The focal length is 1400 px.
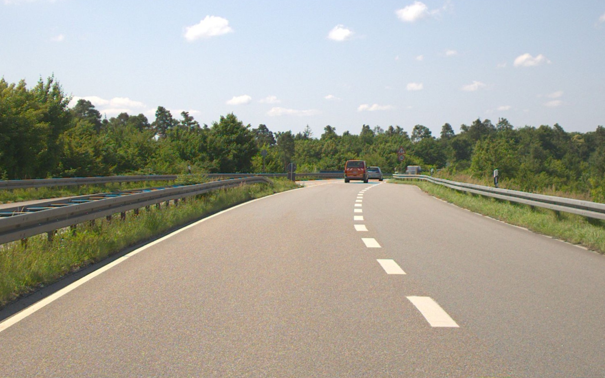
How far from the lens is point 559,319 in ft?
45.7

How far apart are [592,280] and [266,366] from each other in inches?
366

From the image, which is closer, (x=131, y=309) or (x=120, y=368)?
(x=120, y=368)

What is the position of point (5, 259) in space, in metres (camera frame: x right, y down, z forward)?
(-3.54, 0.84, 16.61)

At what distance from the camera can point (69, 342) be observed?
11657 millimetres

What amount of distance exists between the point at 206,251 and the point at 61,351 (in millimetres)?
12517

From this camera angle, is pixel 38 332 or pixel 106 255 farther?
pixel 106 255

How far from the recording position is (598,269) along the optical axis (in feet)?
67.4

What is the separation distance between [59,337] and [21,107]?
2002 inches

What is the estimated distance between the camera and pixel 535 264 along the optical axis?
2146cm

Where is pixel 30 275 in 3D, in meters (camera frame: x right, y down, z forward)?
(-3.09, 0.97, 15.85)

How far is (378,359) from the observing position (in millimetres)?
10850

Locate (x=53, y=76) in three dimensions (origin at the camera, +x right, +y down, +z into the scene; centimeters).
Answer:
(-1248, -558, 6986)

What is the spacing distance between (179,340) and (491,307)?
14.3ft

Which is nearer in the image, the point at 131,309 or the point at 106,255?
the point at 131,309

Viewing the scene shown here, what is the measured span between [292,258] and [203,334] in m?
9.71

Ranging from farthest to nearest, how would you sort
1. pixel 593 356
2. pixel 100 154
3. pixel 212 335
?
1. pixel 100 154
2. pixel 212 335
3. pixel 593 356

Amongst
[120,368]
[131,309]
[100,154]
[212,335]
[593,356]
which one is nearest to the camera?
[120,368]

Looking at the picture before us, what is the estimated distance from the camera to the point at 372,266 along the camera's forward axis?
20.5 metres

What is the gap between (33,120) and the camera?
59970mm

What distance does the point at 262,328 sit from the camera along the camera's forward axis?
1281cm

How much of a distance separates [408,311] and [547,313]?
1424 mm

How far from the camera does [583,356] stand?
11.2 m
